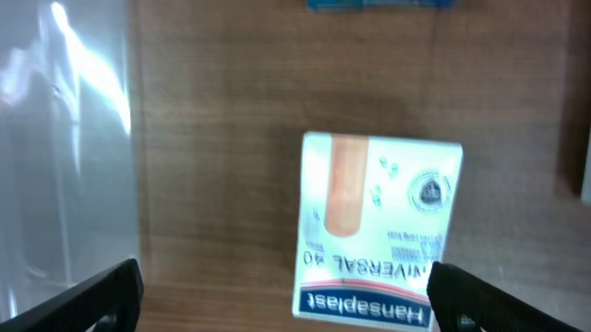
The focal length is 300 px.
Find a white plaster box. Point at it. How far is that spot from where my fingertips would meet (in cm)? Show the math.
Where the fingertips would meet: at (292, 274), depth: about 9.5 cm
White plaster box: at (379, 230), depth: about 15.9 cm
Ahead = object depth - fingertip depth = 15.9 - 9.5 = 6.4 cm
Right of the fingertips: about 4.6 cm
Down from the fingertips: about 0.0 cm
Total distance = sqrt(ahead^2 + right^2 + down^2) = sqrt(6.4^2 + 4.6^2 + 0.0^2) = 7.9 cm
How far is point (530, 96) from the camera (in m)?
0.182
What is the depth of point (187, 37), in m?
0.197
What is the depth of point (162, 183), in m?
0.211
